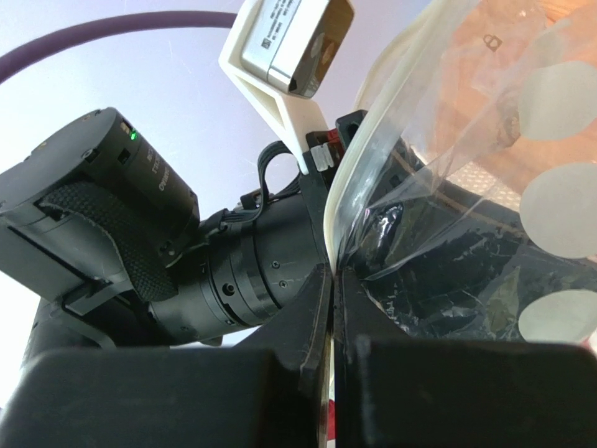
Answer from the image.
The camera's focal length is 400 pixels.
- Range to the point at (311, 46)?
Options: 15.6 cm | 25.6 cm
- 15.6 cm
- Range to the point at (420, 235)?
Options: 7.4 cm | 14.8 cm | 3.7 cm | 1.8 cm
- 14.8 cm
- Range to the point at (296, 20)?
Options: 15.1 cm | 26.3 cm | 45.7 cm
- 15.1 cm
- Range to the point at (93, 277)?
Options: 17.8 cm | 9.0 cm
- 17.8 cm
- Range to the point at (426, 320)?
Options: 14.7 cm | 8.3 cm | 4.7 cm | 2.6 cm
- 14.7 cm
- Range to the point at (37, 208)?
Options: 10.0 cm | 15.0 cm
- 15.0 cm
